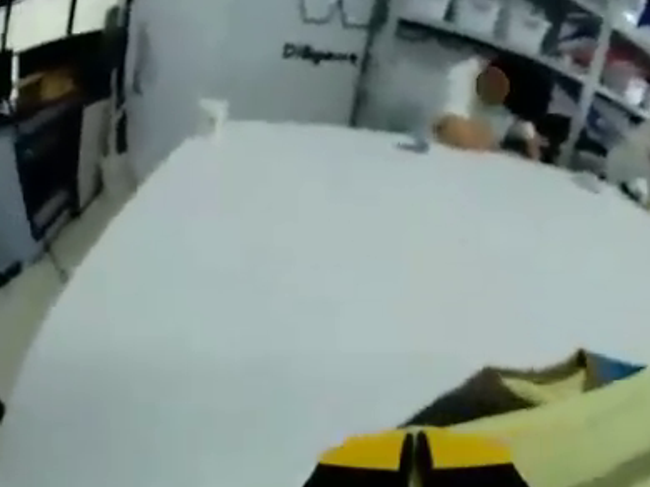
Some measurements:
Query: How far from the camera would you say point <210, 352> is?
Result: 27.7 cm
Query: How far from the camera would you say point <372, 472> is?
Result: 7.7 cm
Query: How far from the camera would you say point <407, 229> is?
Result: 48.2 cm
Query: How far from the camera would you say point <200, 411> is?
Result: 23.4 cm
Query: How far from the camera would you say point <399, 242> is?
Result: 45.2 cm
